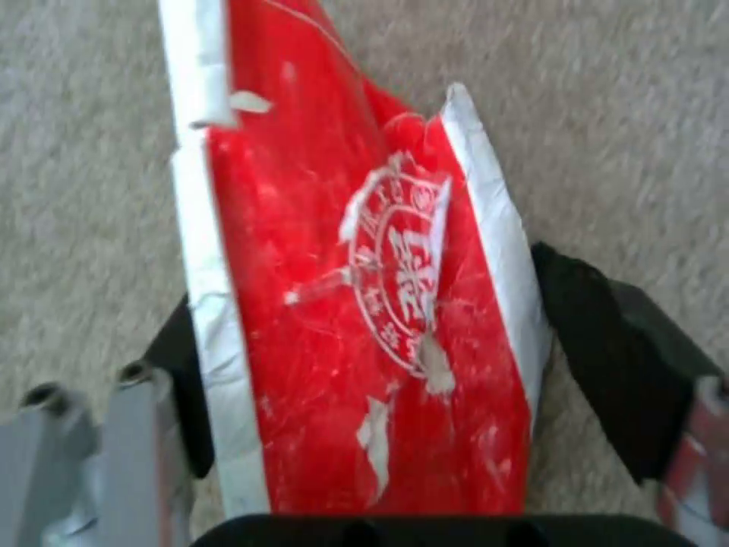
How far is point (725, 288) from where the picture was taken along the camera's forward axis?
10.7cm

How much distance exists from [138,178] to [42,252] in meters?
0.044

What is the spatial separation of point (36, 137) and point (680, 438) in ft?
0.702

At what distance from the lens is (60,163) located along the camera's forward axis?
139 mm

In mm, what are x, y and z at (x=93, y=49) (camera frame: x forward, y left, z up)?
(141, 104, 65)

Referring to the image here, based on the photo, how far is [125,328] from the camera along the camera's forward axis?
0.420ft

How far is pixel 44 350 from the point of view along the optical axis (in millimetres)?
133

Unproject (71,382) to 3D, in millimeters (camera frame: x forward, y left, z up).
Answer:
(131, 104, -29)

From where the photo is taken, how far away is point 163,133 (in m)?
0.136

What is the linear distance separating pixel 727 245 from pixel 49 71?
0.780ft

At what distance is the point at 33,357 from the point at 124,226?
4.9 centimetres

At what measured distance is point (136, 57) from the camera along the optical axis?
0.136 meters

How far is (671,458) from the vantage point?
0.079 m

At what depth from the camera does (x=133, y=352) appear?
0.426ft
